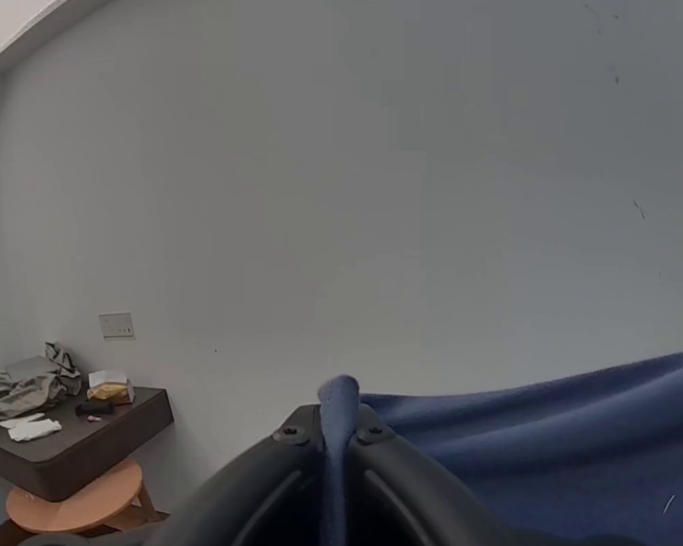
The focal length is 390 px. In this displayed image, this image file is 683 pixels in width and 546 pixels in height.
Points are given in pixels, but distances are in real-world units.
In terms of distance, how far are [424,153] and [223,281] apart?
724 mm

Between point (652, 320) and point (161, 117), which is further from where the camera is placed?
point (161, 117)

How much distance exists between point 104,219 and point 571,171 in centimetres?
157.9

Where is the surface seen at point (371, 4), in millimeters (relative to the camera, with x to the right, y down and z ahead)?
(96, -814, 990)

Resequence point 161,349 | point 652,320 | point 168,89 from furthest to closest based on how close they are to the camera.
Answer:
point 161,349, point 168,89, point 652,320

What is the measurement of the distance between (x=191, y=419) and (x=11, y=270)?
1.190 metres

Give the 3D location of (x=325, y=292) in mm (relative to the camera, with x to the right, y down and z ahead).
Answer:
(-46, 58, 1130)

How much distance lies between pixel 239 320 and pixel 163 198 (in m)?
0.487

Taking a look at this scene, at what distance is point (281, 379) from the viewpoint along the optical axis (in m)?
1.198

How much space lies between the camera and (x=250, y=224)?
3.788ft

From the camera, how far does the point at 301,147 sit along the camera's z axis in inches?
42.96

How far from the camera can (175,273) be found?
1.234 meters

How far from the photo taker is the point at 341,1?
1.006 meters

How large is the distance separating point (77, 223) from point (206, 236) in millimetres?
635

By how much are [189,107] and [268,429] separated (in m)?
1.115

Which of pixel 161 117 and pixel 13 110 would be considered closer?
pixel 161 117

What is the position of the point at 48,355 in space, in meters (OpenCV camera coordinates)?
(-1.236, 0.379, 1.324)

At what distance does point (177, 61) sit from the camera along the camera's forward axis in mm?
1142

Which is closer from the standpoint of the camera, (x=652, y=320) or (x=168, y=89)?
(x=652, y=320)

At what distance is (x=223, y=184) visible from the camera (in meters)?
1.158

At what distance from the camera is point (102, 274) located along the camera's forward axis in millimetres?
1306

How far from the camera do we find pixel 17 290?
144.5cm

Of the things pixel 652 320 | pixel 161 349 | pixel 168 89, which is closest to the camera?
pixel 652 320
